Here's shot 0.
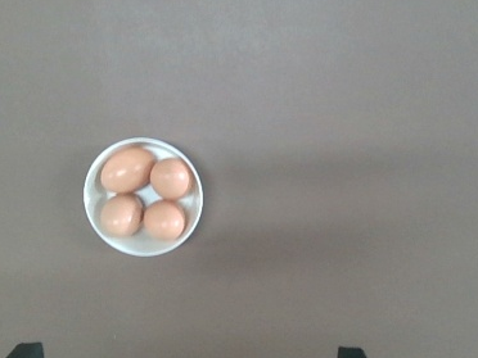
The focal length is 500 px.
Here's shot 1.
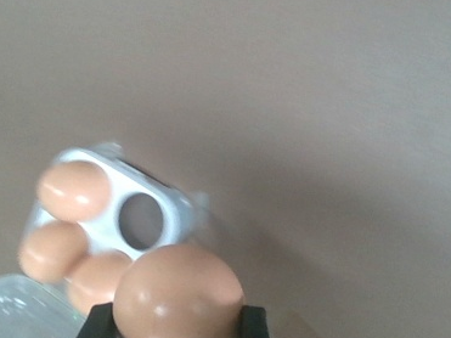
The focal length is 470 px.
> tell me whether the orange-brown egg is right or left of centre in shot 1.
Left.
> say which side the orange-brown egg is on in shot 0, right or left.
Left.
